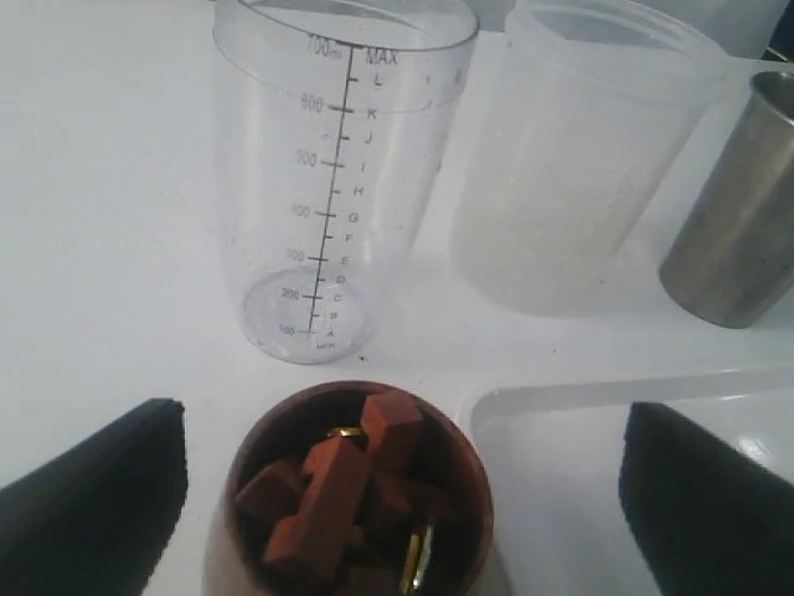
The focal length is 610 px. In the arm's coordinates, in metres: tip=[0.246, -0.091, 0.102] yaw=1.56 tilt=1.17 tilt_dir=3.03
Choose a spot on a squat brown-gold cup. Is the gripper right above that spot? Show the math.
Squat brown-gold cup: at (360, 497)
Going straight down, the gripper lands at: (364, 519)
Offset right in the picture: about -0.002 m
Offset up in the picture: about 0.005 m
Picture right, in the arm's axes = (cos(yaw), sin(yaw)) = (cos(1.56), sin(1.56)) = (0.011, 1.000)
Picture up, in the arm's axes = (-sin(yaw), cos(yaw)) = (-1.000, 0.011)
Move = offset right * picture right + offset up * picture up = -0.002 * (0.011, 1.000) + 0.005 * (-1.000, 0.011) = (-0.005, -0.002) m
New position = tip + move = (0.246, -0.091) + (-0.005, -0.002) = (0.241, -0.093) m
Distance to move = sqrt((-0.005)^2 + (-0.002)^2) = 0.005 m
Lined up (within 0.02 m)? 0.005 < 0.02, so yes
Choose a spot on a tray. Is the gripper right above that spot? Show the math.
Tray: at (558, 497)
Going straight down, the gripper lands at: (364, 519)
Offset right in the picture: about 0.093 m
Offset up in the picture: about 0.051 m
Picture right, in the arm's axes = (cos(yaw), sin(yaw)) = (cos(1.56), sin(1.56)) = (0.011, 1.000)
Picture up, in the arm's axes = (-sin(yaw), cos(yaw)) = (-1.000, 0.011)
Move = offset right * picture right + offset up * picture up = 0.093 * (0.011, 1.000) + 0.051 * (-1.000, 0.011) = (-0.050, 0.094) m
New position = tip + move = (0.246, -0.091) + (-0.050, 0.094) = (0.196, 0.003) m
Distance to move = sqrt((-0.050)^2 + 0.094^2) = 0.106 m
Lined up (within 0.02 m)? 0.106 >= 0.02, so no
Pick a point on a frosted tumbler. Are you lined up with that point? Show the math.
Frosted tumbler: at (583, 162)
Going straight down, the gripper lands at: (364, 519)
Offset right in the picture: about 0.088 m
Offset up in the picture: about 0.162 m
Picture right, in the arm's axes = (cos(yaw), sin(yaw)) = (cos(1.56), sin(1.56)) = (0.011, 1.000)
Picture up, in the arm's axes = (-sin(yaw), cos(yaw)) = (-1.000, 0.011)
Move = offset right * picture right + offset up * picture up = 0.088 * (0.011, 1.000) + 0.162 * (-1.000, 0.011) = (-0.161, 0.090) m
New position = tip + move = (0.246, -0.091) + (-0.161, 0.090) = (0.085, -0.001) m
Distance to move = sqrt((-0.161)^2 + 0.090^2) = 0.184 m
Lined up (within 0.02 m)? 0.184 >= 0.02, so no
